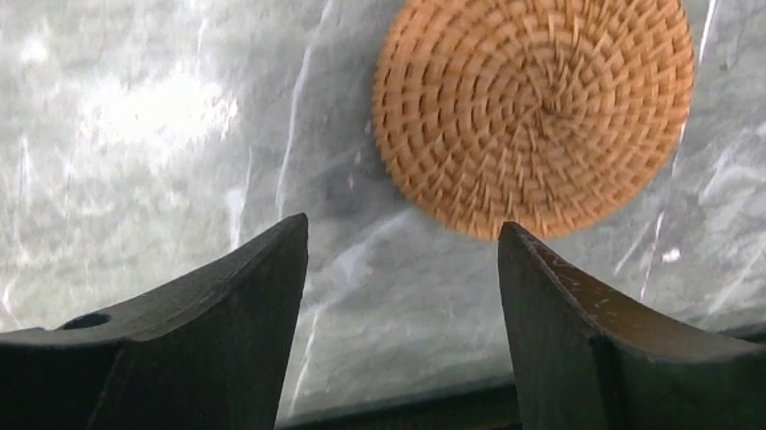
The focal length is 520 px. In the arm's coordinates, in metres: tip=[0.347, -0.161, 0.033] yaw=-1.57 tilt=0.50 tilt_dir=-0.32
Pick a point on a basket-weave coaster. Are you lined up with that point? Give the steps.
Basket-weave coaster: at (535, 74)
Spot straight below the gripper: (393, 195)
Error right in the picture ≈ 0.041 m
Error up in the picture ≈ 0.041 m
Picture right, in the arm's axes = (cos(yaw), sin(yaw)) = (cos(-1.57), sin(-1.57)) = (0.001, -1.000)
Picture up, in the arm's axes = (-sin(yaw), cos(yaw)) = (1.000, 0.001)
Move = error right × picture right + error up × picture up = 0.041 × (0.001, -1.000) + 0.041 × (1.000, 0.001) = (0.041, -0.041) m
Goal = tip + move = (0.347, -0.161) + (0.041, -0.041) = (0.388, -0.202) m
Distance to move = √(0.041² + (-0.041)²) = 0.058 m
Lined up (within 0.02 m)? 0.058 ≥ 0.02, so no
